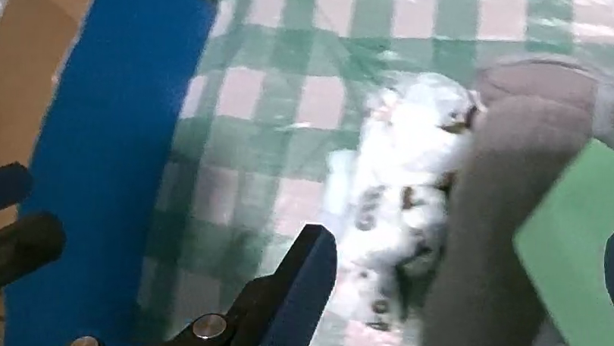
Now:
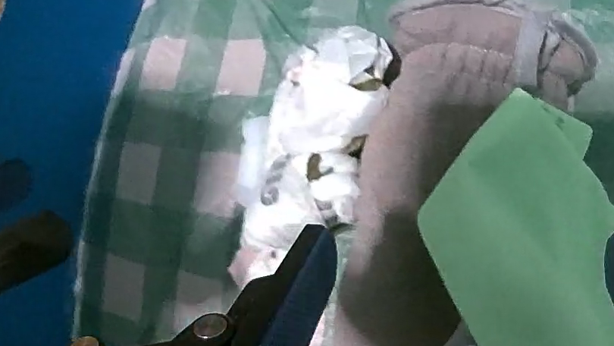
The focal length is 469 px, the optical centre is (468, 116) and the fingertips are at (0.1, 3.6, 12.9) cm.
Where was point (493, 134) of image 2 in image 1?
[575, 176]
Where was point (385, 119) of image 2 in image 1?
[475, 160]
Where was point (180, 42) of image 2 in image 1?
[258, 74]
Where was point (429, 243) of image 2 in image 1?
[528, 263]
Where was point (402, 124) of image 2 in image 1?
[492, 165]
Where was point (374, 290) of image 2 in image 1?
[461, 303]
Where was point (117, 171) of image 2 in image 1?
[191, 192]
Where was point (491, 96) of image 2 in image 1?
[569, 144]
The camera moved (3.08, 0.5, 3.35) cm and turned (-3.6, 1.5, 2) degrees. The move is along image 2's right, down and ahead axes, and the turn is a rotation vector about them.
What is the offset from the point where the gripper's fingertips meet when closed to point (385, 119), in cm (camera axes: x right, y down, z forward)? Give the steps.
Same point in image 1: (475, 160)
Lens distortion: small
Corrected for the turn = (475, 160) rotated by (3.6, -1.5, -2) degrees = (464, 130)
Disparity in x = 464 - 385 = 79 px
Pixels from centre = 464 - 468 = -4 px
Depth = (focal length × move right - pixels from centre × move ahead) / disparity = (469 × 3.08 - (-4) × 3.35) / 79 = (1444.52 - (-13.4)) / 79 = 1457.92 / 79 = 18.5 cm
Right of the camera = (x - centre x) × depth / focal length = (385 - 468) × 18.5 / 469 = -3.3 cm
Down from the camera = (y - centre y) × depth / focal length = (119 - 116) × 18.5 / 469 = 0.1 cm
Offset = (right, down, depth) - fingertips = (-3.3, 0.1, 18.5) - (0.1, 3.6, 12.9) = (-3.4, -3.5, 5.6) cm
Between the fingers? no
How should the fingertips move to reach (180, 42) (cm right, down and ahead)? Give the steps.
Same point in image 1: (258, 74)
Lens distortion: too large to triangulate
Estimated depth ≈ 25.1 cm
Right of the camera ≈ -18.0 cm
Down from the camera ≈ -4.6 cm
Offset = (right, down, depth) - fingertips = (-18.0, -4.6, 25.1) - (0.1, 3.6, 12.9) = (-18.1, -8.2, 12.2) cm
Between the fingers? no
